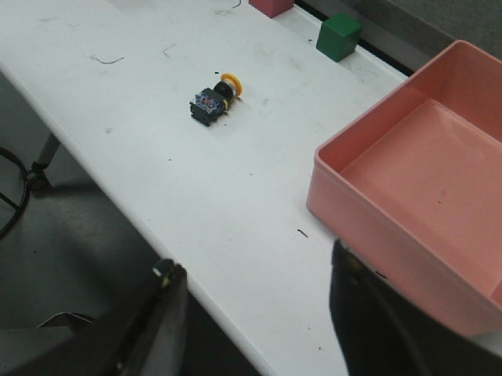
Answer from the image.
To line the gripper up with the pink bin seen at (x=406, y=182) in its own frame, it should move 200 millimeters right and 110 millimeters down.
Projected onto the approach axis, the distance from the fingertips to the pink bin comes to 375 millimeters.
